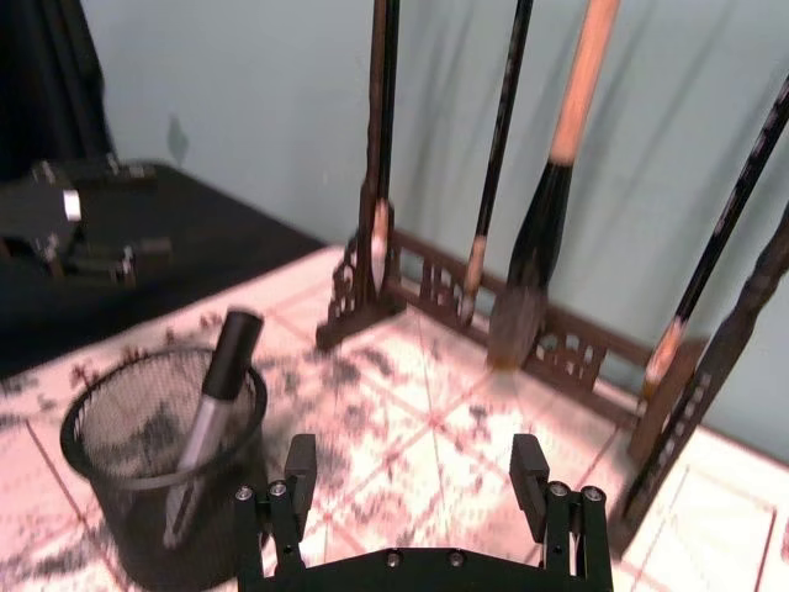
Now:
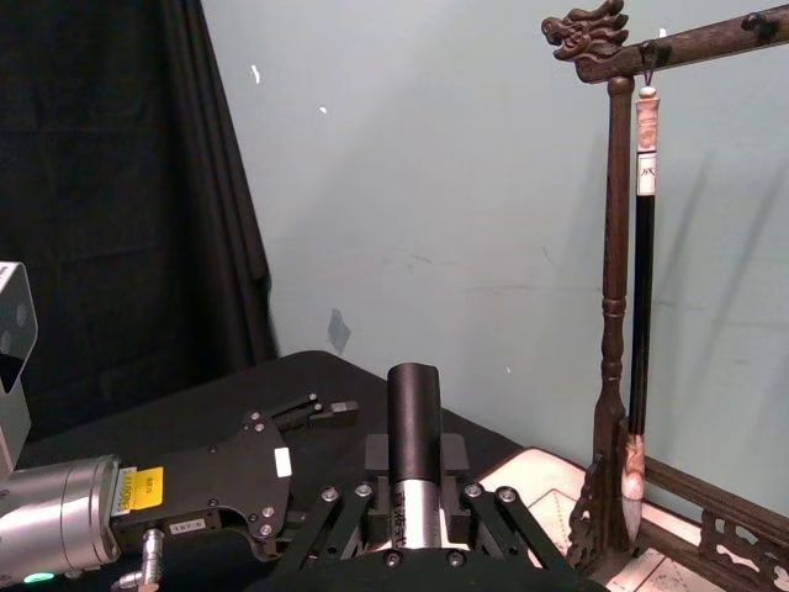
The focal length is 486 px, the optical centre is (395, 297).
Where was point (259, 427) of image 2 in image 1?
[51, 180]
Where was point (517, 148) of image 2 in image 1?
out of view
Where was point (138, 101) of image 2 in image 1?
out of view
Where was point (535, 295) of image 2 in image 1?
[348, 104]
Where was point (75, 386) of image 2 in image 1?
out of view
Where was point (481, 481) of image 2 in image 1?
[288, 266]
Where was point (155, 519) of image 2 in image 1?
out of view
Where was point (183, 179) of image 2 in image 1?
out of view
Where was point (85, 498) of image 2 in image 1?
out of view
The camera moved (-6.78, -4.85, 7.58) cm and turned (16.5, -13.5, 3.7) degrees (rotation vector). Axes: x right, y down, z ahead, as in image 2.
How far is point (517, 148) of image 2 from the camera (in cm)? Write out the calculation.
Match in image 1: out of view, so can't triangulate
Depth ≈ 44.6 cm
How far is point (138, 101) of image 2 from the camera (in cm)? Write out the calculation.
Match in image 1: out of view, so can't triangulate
Depth ≈ 82.7 cm
